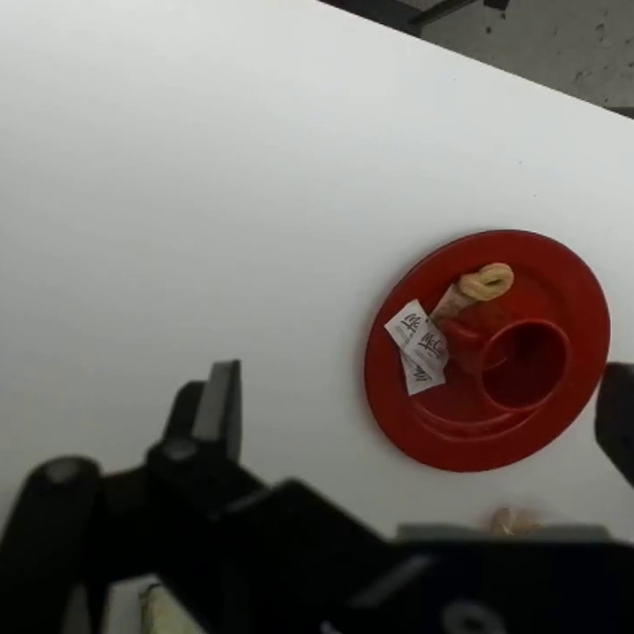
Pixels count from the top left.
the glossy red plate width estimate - 26 cm
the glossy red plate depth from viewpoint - 69 cm
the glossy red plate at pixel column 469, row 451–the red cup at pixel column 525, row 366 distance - 11 cm
